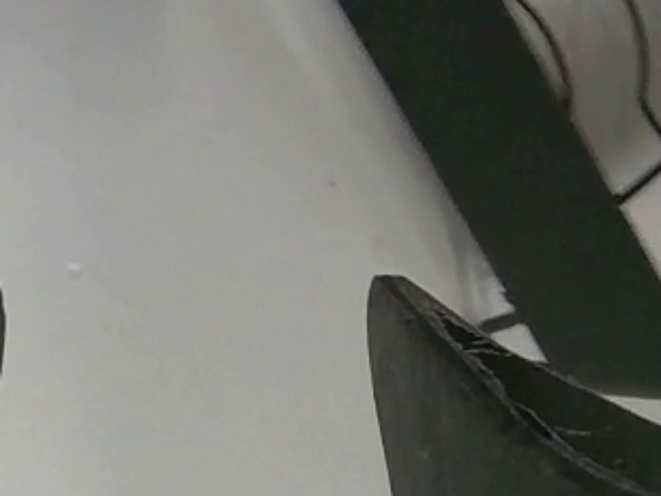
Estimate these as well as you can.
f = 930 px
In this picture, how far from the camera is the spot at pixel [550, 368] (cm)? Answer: 24.3 cm
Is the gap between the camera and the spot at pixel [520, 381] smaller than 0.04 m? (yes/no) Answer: no
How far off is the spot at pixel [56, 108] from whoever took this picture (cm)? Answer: 21.5 cm
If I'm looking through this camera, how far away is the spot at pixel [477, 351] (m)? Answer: 0.112 m
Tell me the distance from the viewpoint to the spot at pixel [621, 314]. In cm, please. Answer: 21.0 cm
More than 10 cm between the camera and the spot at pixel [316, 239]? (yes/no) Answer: yes
